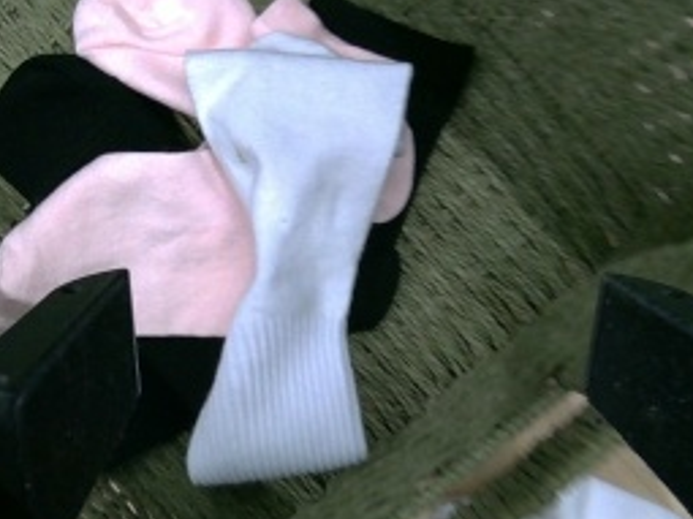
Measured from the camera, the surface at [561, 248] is 25.6 centimetres away.
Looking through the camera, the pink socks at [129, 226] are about 23.0 centimetres away.
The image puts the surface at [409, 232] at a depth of 25.7 centimetres.
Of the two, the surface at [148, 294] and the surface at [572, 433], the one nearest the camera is the surface at [572, 433].
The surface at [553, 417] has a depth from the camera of 18.4 centimetres.
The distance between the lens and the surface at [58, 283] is 22.9 centimetres.
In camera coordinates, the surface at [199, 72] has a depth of 21.0 centimetres.
